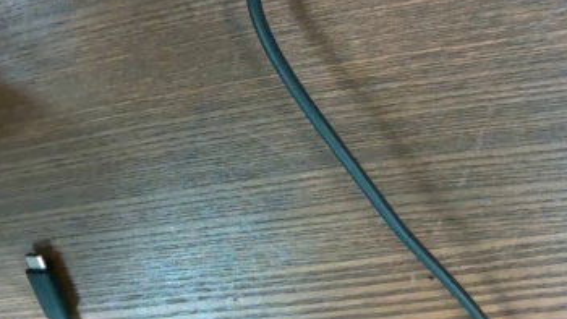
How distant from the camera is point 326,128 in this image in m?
0.16

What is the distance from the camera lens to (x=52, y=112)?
0.18m

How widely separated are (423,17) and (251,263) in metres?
0.10

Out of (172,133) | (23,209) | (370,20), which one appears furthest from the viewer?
(23,209)

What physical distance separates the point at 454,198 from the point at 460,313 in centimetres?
4.5

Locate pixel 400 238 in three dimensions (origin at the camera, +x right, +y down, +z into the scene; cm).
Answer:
(3.6, 2.4, 16.1)

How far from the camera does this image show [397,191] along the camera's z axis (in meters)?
0.17

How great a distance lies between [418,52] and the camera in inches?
6.01

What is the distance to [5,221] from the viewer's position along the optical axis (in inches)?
7.78

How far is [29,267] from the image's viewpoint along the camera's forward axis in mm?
201

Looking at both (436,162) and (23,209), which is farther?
(23,209)

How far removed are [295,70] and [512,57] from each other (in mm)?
62

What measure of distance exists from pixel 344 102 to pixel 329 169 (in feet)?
0.07

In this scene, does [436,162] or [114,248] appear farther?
[114,248]

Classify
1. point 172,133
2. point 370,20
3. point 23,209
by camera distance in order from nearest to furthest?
point 370,20
point 172,133
point 23,209

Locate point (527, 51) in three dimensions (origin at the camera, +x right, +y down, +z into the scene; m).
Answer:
(0.068, -0.030, 0.148)

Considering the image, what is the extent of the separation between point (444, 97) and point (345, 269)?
0.07 m

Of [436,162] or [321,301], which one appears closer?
[436,162]

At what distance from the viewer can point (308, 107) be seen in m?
0.15

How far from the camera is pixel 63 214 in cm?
19.2

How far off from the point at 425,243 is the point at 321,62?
0.07 m

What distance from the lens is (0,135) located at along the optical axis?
184mm

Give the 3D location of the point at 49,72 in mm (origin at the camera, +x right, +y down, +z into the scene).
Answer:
(-77, -29, 172)
